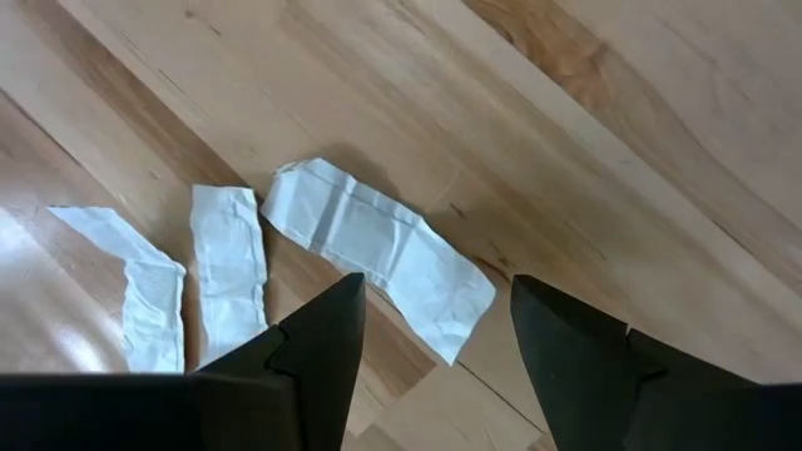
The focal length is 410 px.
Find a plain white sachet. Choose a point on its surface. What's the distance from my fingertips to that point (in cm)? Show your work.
Where the fingertips would meet: pixel (441, 299), depth ≈ 11.0 cm
Plain white sachet: pixel (327, 211), depth ≈ 13.0 cm
Ahead = object depth - fingertip depth = 13.0 - 11.0 = 2.0 cm
Right of the fingertips ≈ -3.4 cm
Down from the fingertips ≈ -2.5 cm
Straight-line distance = √(ahead² + right² + down²) = √(2.0² + (-3.4)² + (-2.5)²) = 4.7 cm
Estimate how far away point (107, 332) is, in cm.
16.8
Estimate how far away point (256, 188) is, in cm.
14.0
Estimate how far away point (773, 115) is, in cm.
10.1
